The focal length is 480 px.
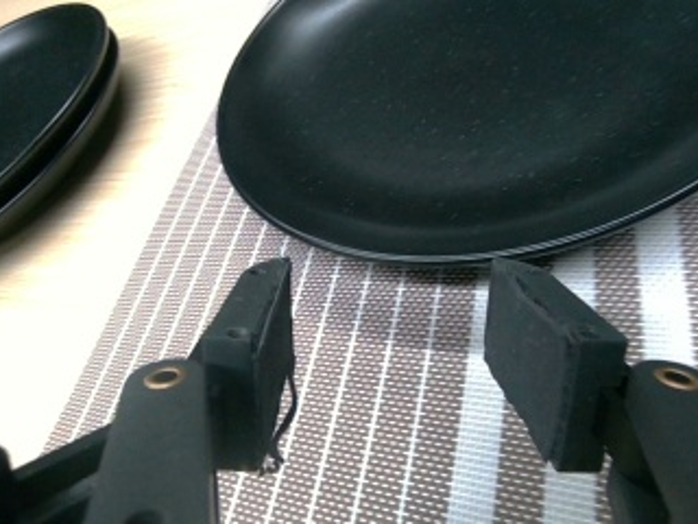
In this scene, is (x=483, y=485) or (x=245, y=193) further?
(x=245, y=193)

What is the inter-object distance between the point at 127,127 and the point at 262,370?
0.259m

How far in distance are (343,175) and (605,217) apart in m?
0.093

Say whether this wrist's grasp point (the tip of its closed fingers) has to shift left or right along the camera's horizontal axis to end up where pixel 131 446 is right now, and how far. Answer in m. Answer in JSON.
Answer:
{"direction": "left", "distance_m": 0.034}

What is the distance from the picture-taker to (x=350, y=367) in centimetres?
15.2

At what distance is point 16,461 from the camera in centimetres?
17.9

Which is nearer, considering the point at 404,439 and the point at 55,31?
the point at 404,439

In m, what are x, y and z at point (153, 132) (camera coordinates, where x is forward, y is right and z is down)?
(0.270, -0.112, -0.074)

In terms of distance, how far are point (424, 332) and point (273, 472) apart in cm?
6.2

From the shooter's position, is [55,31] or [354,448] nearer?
[354,448]

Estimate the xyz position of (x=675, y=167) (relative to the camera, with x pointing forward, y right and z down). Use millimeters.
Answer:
(126, 87, -25)

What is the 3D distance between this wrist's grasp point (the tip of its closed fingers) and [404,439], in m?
0.050

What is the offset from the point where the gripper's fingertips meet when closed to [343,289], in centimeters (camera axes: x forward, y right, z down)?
(5.6, -1.1, 0.3)

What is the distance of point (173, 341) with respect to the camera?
0.183 meters

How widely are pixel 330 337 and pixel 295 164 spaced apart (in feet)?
0.235

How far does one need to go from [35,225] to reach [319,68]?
17.9cm

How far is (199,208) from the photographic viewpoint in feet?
0.719

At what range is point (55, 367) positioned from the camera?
0.198 m

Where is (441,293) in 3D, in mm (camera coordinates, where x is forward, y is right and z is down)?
(155, 30, 10)

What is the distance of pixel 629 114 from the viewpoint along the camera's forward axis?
153mm

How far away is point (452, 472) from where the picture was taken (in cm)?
12.6

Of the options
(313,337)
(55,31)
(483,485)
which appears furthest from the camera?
(55,31)

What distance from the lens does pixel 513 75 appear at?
0.596 feet

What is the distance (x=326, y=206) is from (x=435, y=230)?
4.2 centimetres

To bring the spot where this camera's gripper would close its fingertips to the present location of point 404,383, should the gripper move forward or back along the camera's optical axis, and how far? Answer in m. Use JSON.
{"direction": "forward", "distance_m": 0.031}

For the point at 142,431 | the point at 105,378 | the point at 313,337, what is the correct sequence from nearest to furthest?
the point at 142,431, the point at 313,337, the point at 105,378

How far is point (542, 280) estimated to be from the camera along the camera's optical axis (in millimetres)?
85
